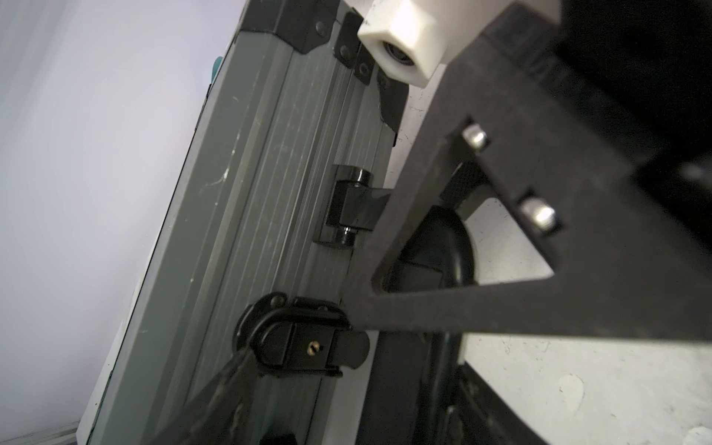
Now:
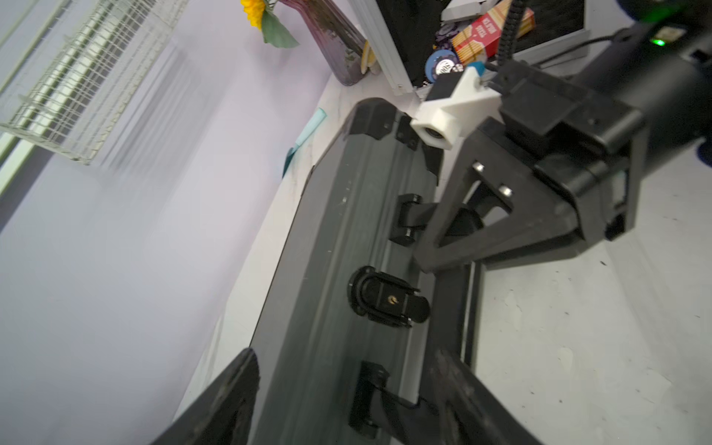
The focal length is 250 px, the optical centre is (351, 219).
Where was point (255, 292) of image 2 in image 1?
hidden
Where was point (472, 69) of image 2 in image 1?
out of view
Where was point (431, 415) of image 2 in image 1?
moved
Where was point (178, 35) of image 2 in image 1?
out of view
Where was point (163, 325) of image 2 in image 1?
[59, 299]
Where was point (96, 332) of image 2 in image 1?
out of view
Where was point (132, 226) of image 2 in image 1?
out of view
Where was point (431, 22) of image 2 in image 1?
out of view
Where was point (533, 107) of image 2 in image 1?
moved
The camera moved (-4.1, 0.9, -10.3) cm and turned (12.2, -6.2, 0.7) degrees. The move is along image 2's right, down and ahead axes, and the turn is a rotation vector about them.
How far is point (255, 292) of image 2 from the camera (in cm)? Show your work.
In image 1: hidden, so can't triangulate
Depth by eye ≈ 53.3 cm
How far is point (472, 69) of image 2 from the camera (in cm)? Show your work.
In image 1: out of view, so can't triangulate
Depth by eye ≈ 17.7 cm
